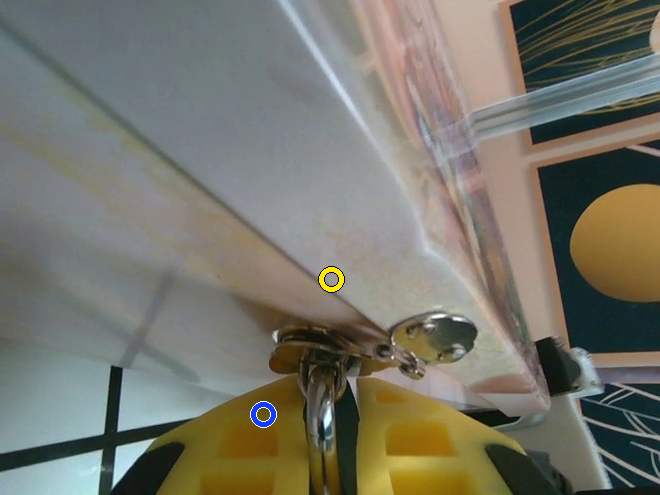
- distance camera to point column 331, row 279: 6.1 centimeters.
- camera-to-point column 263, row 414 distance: 7.4 centimeters.
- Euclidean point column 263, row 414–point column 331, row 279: 3.1 centimeters.
